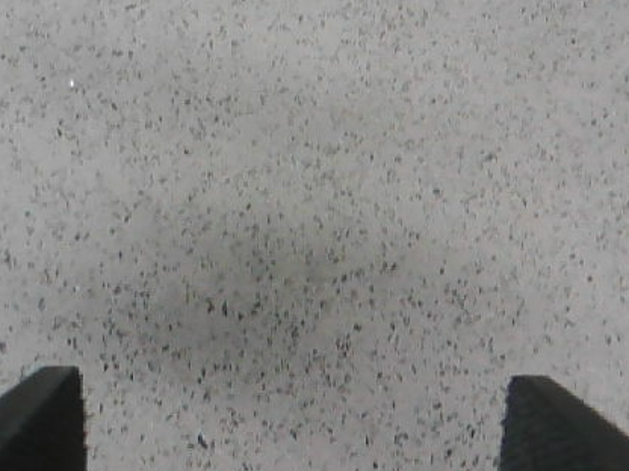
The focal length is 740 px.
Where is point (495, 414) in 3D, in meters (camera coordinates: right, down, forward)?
(0.067, 0.066, 0.277)

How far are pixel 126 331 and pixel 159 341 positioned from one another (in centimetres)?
1.3

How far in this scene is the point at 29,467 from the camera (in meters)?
0.093

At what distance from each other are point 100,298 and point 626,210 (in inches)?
8.52

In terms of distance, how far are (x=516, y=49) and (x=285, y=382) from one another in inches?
7.27

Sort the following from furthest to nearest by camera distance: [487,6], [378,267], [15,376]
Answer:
1. [487,6]
2. [378,267]
3. [15,376]

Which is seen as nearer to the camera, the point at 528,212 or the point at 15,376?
the point at 15,376

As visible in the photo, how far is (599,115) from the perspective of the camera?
33.1 centimetres

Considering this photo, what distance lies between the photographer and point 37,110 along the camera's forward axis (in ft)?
1.031

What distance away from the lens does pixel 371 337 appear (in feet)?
0.937

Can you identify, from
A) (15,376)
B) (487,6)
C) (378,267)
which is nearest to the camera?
(15,376)

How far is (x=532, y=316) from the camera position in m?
0.293

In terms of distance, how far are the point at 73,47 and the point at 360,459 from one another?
0.213 m

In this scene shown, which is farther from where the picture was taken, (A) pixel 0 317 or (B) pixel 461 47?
(B) pixel 461 47

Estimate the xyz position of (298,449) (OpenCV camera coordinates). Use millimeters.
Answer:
(-6, 77, 268)

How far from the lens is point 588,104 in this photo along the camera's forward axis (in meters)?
0.333

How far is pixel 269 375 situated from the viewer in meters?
0.277

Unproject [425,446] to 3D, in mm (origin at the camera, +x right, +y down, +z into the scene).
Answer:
(40, 77, 271)

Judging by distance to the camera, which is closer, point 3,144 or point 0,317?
point 0,317

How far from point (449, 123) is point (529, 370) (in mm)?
110

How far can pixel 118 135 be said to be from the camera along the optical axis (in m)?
0.312

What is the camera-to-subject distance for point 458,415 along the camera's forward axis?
0.906 feet

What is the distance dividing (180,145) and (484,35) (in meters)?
0.147
